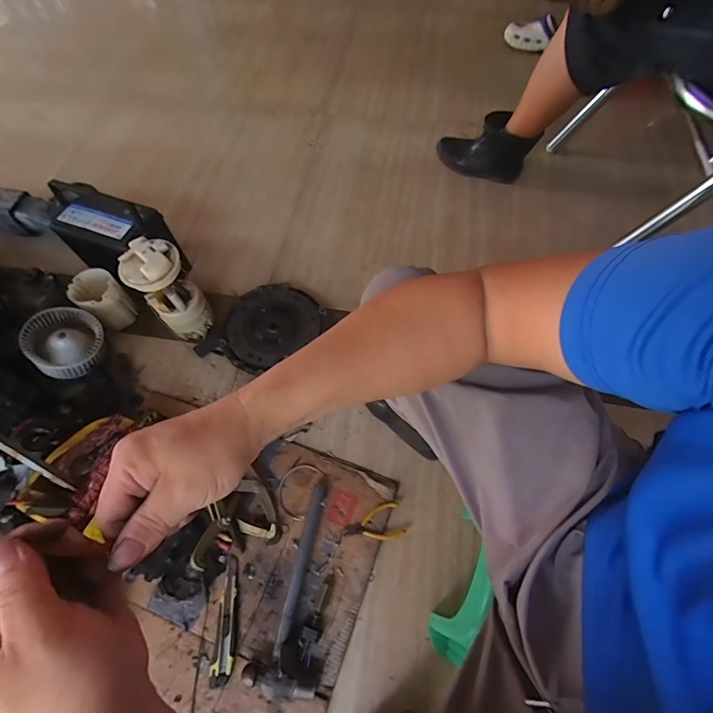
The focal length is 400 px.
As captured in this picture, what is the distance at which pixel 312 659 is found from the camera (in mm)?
665

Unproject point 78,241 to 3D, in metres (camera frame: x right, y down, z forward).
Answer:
(-0.665, -0.275, 0.946)

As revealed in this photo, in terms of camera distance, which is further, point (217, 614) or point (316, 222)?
point (316, 222)

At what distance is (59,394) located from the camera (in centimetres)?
91.0

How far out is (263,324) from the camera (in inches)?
37.14

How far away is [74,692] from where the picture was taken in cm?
19.6

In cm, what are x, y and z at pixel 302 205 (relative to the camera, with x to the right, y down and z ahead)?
(-17.2, -47.8, 125.0)

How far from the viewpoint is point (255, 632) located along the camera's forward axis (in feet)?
2.267

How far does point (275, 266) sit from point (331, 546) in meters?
0.696

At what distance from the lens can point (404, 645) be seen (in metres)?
0.682

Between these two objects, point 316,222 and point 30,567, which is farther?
point 316,222

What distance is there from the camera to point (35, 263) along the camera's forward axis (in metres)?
1.199

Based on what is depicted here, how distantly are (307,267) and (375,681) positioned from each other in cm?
91.2

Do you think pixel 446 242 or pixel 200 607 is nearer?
pixel 200 607

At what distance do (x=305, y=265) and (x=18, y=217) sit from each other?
2.694 feet

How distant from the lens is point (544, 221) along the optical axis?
1.247 m

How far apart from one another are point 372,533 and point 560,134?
113.2cm

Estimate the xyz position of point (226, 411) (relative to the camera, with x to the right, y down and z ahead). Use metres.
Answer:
(-0.090, 0.038, 0.275)

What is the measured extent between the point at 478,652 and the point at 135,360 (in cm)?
91.1

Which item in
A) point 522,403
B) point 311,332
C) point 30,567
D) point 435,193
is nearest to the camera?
point 30,567

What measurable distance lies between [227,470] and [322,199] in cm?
115.3

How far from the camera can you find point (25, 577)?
0.682 ft

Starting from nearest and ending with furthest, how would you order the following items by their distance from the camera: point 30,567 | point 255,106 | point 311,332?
point 30,567 < point 311,332 < point 255,106
